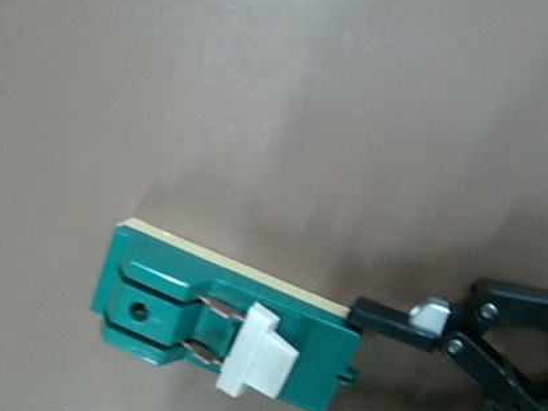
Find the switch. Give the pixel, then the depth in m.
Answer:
[225, 321], 0.213 m

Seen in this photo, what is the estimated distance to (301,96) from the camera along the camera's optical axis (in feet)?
0.747

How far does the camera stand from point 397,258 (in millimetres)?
232

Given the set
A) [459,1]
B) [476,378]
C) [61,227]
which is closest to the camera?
[476,378]

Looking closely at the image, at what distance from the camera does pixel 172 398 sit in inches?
10.00

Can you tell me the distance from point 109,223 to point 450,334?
0.161 metres

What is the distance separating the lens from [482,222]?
0.226 m

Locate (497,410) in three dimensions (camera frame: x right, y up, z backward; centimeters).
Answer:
(8.5, -7.8, -19.3)

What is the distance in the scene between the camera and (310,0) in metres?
0.222

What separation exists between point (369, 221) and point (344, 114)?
48 millimetres

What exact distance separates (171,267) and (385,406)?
0.413ft

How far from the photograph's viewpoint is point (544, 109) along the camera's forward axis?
0.218 meters

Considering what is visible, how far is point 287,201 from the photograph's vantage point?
0.234m

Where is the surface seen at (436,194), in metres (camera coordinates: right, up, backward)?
(0.070, 0.004, -0.227)

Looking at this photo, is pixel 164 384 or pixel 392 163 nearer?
pixel 392 163

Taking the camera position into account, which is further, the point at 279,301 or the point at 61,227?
the point at 61,227

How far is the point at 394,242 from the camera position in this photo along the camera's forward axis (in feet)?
0.760

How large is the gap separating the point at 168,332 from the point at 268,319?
41mm
